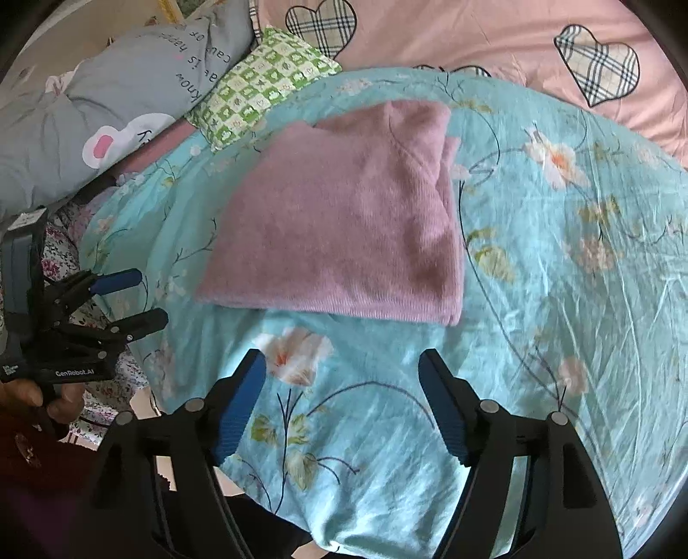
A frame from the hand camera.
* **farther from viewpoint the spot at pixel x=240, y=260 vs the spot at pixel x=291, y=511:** the spot at pixel x=240, y=260
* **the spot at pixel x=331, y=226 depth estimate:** 19.3 cm
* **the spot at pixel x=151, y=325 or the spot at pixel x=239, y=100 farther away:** the spot at pixel x=239, y=100
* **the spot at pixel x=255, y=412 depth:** 18.4 cm
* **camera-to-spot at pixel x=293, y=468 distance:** 15.6 cm
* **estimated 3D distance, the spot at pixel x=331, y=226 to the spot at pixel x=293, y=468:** 18.1 cm
